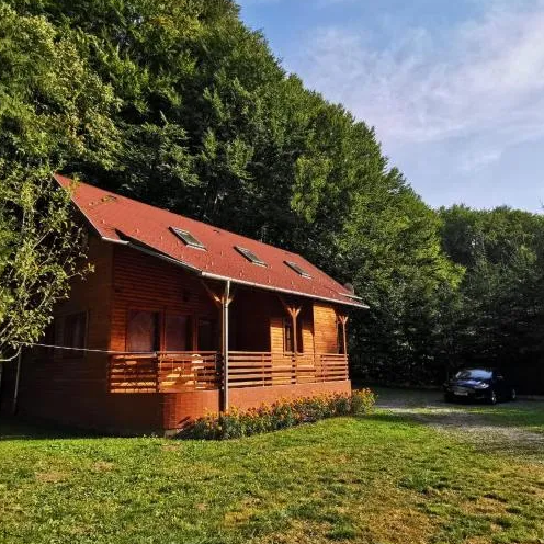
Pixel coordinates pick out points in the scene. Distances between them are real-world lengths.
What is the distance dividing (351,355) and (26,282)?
20.9 m

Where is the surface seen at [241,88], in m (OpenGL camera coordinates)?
(-1.51, 9.19, -24.74)

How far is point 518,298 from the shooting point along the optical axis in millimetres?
23348

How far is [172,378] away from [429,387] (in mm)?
18415

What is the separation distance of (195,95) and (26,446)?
67.5 feet

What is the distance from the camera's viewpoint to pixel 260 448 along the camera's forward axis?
9148 millimetres

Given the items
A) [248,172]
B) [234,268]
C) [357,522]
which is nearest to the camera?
[357,522]

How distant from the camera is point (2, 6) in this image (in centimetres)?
1148

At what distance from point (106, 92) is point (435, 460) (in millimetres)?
18467

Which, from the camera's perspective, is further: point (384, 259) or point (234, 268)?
point (384, 259)

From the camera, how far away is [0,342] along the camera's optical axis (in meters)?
6.83

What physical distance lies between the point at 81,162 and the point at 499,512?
831 inches

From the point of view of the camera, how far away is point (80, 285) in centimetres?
1294

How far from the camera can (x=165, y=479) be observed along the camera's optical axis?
6.78m

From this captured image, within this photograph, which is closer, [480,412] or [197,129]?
[480,412]

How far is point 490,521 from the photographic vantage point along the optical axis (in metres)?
5.14

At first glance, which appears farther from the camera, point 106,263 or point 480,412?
point 480,412

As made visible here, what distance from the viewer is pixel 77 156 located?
20.8 meters

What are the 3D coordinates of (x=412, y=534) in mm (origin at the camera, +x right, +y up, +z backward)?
(1399, -2609, -4768)

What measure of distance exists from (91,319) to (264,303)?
5508 mm

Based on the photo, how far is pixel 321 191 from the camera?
25897 mm

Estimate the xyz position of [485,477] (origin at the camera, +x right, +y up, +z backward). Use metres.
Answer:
(3.04, -2.93, -6.87)

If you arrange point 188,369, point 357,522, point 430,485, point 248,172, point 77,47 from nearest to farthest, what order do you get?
point 357,522 → point 430,485 → point 188,369 → point 77,47 → point 248,172
